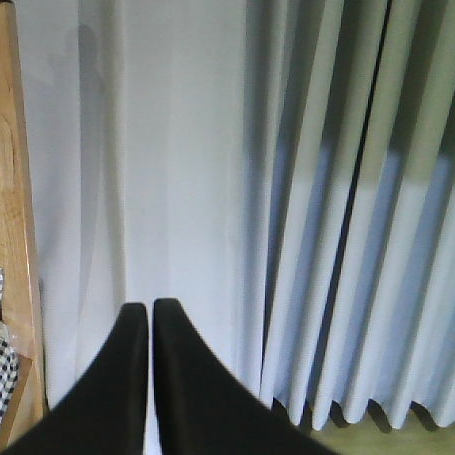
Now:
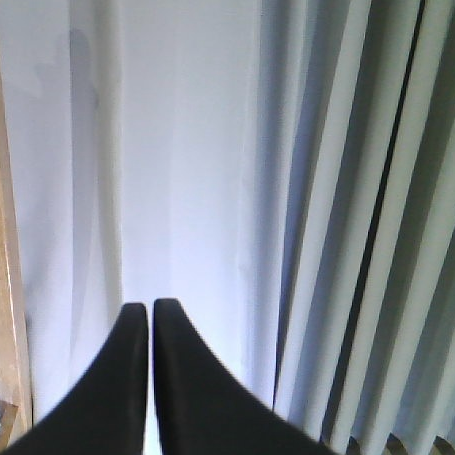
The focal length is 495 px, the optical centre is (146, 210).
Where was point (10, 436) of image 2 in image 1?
[26, 383]
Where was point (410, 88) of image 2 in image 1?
[380, 78]
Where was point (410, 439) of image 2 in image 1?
[388, 404]
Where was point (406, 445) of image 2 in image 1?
[385, 409]
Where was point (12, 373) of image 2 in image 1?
[27, 329]
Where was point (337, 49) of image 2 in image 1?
[315, 43]
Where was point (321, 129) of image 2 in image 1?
[302, 115]
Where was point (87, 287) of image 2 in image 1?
[93, 255]
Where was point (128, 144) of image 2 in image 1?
[130, 126]
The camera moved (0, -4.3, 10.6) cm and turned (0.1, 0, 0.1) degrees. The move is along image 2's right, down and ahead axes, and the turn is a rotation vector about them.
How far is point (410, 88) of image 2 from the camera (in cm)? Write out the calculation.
In image 1: (380, 78)
Lens distortion: small
Corrected for the turn = (380, 78) rotated by (-0.1, 0, -0.1) degrees = (380, 79)
Shift in x = 380 − 410 = -30 px
Pixels from centre = 380 − 146 = 234 px
Depth = (focal length × move right − pixels from centre × move ahead) ÷ shift = (495 × 0 − 234 × 10.6) ÷ (-30) = (0 − 2480.4) ÷ (-30) = -2480.4 ÷ (-30) = 82.7 cm
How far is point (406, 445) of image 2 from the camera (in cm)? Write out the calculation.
In image 1: (385, 409)
Lens distortion: small
Corrected for the turn = (385, 409) rotated by (-0.1, 0, -0.1) degrees = (386, 410)
Shift in y = 410 − 445 = -35 px
Pixels from centre = 410 − 210 = 200 px
Depth = (focal length × move down − pixels from centre × move ahead) ÷ shift = (495 × (-4.3) − 200 × 10.6) ÷ (-35) = (-2128.5 − 2120) ÷ (-35) = -4248.5 ÷ (-35) = 121.4 cm
